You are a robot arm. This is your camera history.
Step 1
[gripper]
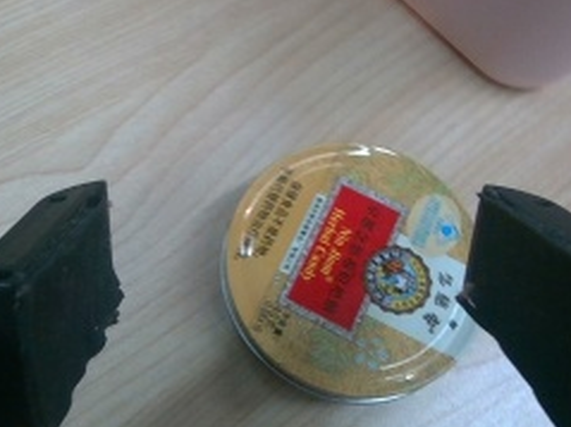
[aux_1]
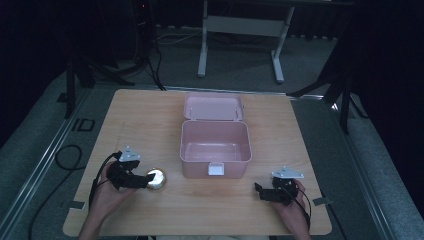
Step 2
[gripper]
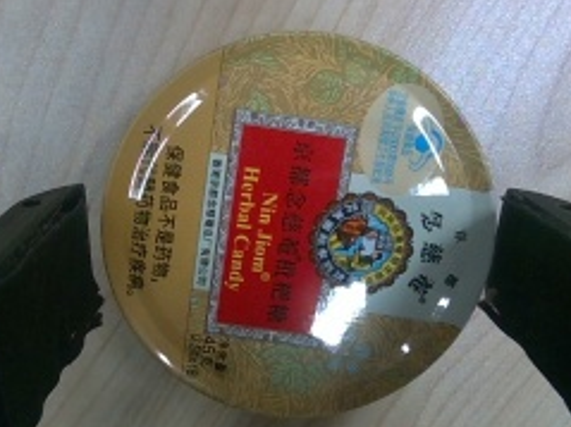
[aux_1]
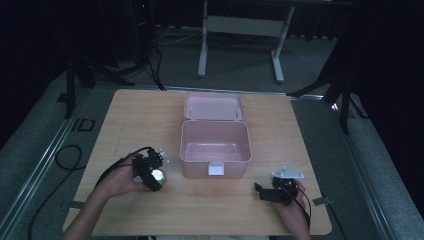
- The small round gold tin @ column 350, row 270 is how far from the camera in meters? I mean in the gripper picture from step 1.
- approx. 0.14 m
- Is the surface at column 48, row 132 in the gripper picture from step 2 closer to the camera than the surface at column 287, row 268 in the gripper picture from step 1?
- yes
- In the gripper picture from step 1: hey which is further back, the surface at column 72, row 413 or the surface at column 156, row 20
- the surface at column 156, row 20
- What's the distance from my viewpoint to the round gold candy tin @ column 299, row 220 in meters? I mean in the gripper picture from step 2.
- approx. 0.09 m
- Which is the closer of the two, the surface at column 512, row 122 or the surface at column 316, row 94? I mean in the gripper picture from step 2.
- the surface at column 316, row 94
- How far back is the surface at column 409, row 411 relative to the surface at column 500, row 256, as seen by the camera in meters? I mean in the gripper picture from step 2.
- approx. 0.03 m
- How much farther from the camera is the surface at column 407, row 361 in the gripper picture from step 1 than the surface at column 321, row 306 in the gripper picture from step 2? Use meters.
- 0.04 m
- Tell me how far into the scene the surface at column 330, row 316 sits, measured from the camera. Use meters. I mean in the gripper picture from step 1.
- approx. 0.13 m
